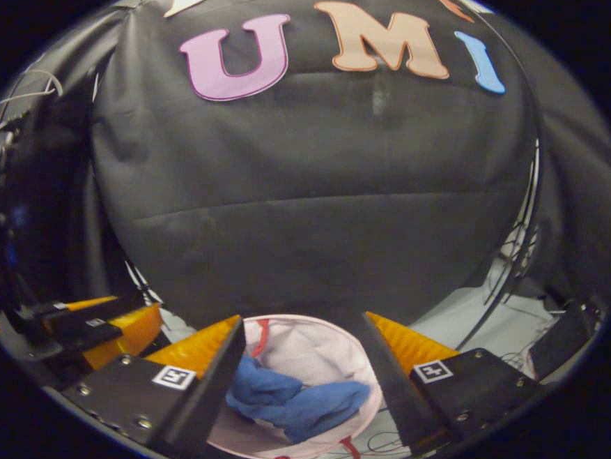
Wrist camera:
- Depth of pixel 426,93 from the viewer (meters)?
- About 0.407m
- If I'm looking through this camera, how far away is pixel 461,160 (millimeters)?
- About 480mm
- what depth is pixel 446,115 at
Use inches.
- About 16.9in
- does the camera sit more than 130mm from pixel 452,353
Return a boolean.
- False
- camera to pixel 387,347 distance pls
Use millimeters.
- About 96mm
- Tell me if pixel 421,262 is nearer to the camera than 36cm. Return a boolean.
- False
